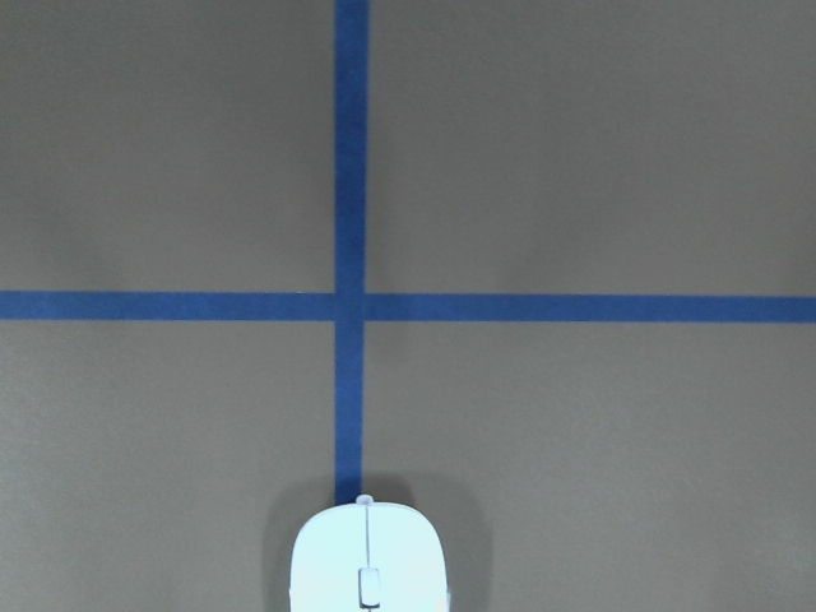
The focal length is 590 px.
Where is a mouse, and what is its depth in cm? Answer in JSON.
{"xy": [366, 553], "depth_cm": 20.8}
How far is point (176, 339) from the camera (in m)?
0.198
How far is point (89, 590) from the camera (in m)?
0.225
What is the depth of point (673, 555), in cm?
23.8
